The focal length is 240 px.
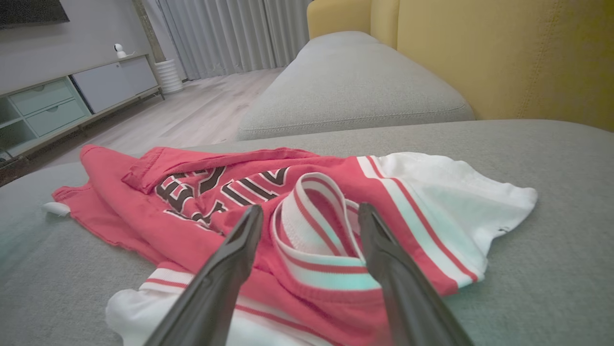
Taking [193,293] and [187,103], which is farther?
[187,103]

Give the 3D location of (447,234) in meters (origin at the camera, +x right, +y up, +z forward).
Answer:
(0.089, -0.027, 0.149)

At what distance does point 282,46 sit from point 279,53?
9.7 cm

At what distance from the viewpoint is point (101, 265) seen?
0.614ft

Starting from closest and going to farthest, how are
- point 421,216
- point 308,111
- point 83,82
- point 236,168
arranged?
point 421,216, point 236,168, point 308,111, point 83,82

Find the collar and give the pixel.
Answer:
(312, 226)

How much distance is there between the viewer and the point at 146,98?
2860mm

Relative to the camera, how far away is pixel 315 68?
0.844m

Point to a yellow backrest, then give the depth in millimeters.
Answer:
(503, 57), 426 millimeters

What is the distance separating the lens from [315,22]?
7.627 ft

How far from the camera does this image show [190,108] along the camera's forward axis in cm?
215.6

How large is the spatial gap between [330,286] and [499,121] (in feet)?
1.238

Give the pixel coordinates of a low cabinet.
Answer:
(72, 101)

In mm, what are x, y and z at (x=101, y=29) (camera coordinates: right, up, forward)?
(-2090, 1655, 2272)

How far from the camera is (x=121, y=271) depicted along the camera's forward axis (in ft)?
0.589

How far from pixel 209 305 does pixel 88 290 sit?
179 millimetres

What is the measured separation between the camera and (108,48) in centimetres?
235.2

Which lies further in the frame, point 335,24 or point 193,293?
point 335,24

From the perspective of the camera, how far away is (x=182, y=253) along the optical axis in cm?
16.6

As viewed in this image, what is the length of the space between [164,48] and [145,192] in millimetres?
3749
